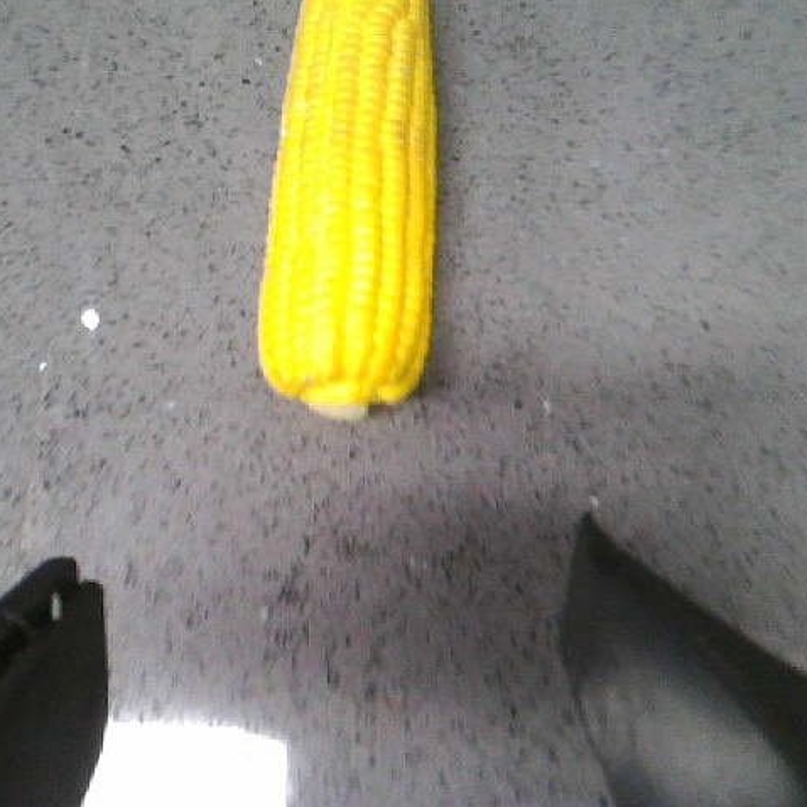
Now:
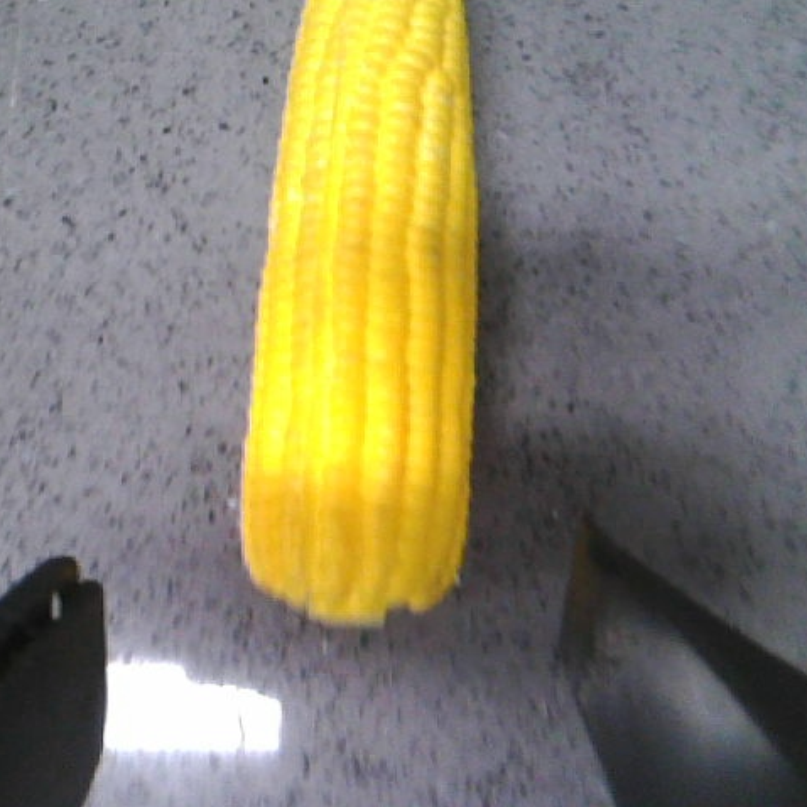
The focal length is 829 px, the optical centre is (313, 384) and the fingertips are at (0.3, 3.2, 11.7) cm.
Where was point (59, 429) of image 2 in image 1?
[116, 298]
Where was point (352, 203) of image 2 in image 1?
[341, 103]
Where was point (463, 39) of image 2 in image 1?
[424, 4]
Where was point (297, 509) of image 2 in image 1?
[302, 311]
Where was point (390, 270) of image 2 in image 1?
[369, 148]
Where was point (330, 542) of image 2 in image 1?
[325, 332]
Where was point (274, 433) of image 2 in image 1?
[284, 265]
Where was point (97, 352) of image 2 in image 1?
[145, 242]
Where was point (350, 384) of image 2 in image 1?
[340, 224]
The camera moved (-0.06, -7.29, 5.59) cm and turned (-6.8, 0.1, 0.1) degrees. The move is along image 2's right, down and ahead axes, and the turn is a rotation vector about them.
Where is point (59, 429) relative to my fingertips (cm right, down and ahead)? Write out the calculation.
Match in image 1: (116, 298)
Lens distortion: small
Corrected for the turn = (116, 298) rotated by (6.8, -0.1, -0.1) degrees = (110, 197)
Parallax in y = 197 − 429 = -232 px
Pixels from centre = 197 − 384 = -187 px
Depth = (focal length × move down − pixels from centre × move ahead) / parallax = (829 × (-7.29) − (-187) × 5.59) / (-232) = (-6043.41 − (-1045.33)) / (-232) = -4998.08 / (-232) = 21.5 cm
Right of the camera = (x − centre x) × depth / focal length = (59 − 313) × 21.5 / 829 = -6.6 cm
Down from the camera = (y − centre y) × depth / focal length = (429 − 384) × 21.5 / 829 = 1.2 cm
Offset = (right, down, depth) − fingertips = (-6.6, 1.2, 21.5) − (0.3, 3.2, 11.7) = (-6.9, -2.0, 9.8) cm
Between the fingers? no
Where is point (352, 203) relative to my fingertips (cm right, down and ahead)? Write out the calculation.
Match in image 1: (341, 103)
Lens distortion: small
Corrected for the turn = (341, 103) rotated by (6.8, -0.1, -0.1) degrees = (340, -12)
Parallax in y = -12 − 203 = -215 px
Pixels from centre = -12 − 384 = -396 px
Depth = (focal length × move down − pixels from centre × move ahead) / parallax = (829 × (-7.29) − (-396) × 5.59) / (-215) = (-6043.41 − (-2213.64)) / (-215) = -3829.77 / (-215) = 17.8 cm
Right of the camera = (x − centre x) × depth / focal length = (352 − 313) × 17.8 / 829 = 0.8 cm
Down from the camera = (y − centre y) × depth / focal length = (203 − 384) × 17.8 / 829 = -3.9 cm
Offset = (right, down, depth) − fingertips = (0.8, -3.9, 17.8) − (0.3, 3.2, 11.7) = (0.5, -7.1, 6.1) cm
Between the fingers? no
